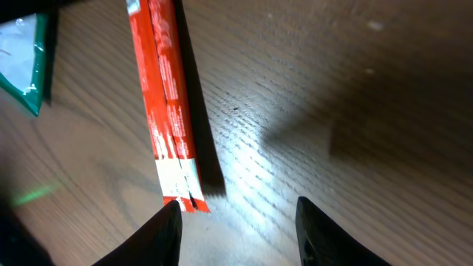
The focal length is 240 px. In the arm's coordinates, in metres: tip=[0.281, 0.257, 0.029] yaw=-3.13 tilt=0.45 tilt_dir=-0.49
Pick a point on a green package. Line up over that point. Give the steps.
Green package: at (24, 63)
Where the gripper would land: (264, 179)
Offset right in the image ≈ -0.178 m
Offset up in the image ≈ 0.064 m
Image right, in the arm's axes = (cos(yaw), sin(yaw)) = (cos(-3.13), sin(-3.13)) = (-1.000, -0.012)
Image up, in the arm's axes = (-sin(yaw), cos(yaw)) = (0.012, -1.000)
Move = offset right * image right + offset up * image up = -0.178 * (-1.000, -0.012) + 0.064 * (0.012, -1.000) = (0.179, -0.062) m
Target = tip + move = (0.281, 0.257) + (0.179, -0.062) = (0.460, 0.195) m
Length of the move = sqrt(0.179^2 + (-0.062)^2) = 0.189 m
Lined up before moving (within 0.02 m)? 0.189 >= 0.02, so no
